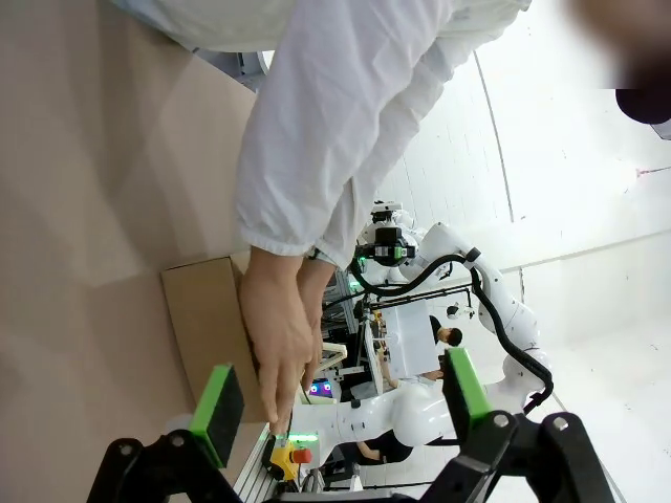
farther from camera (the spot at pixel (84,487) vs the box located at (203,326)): The box located at (203,326)
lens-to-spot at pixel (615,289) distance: 3878 mm
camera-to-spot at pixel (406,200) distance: 4195 mm
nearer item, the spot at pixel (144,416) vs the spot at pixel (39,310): The spot at pixel (39,310)
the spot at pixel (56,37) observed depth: 224 mm
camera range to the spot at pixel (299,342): 362 mm
